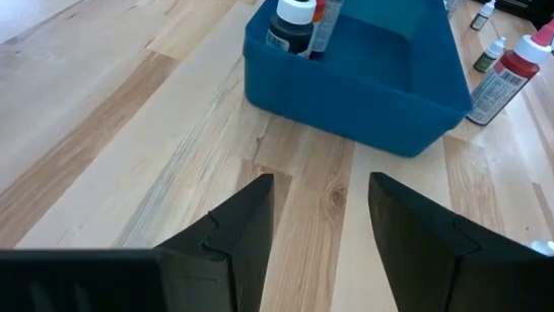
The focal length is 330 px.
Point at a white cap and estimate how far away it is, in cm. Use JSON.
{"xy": [295, 11], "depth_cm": 23.2}
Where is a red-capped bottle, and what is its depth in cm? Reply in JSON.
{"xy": [516, 68], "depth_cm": 31.0}
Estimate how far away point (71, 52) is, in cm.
28.4
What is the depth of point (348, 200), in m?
0.251
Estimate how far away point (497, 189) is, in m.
0.300
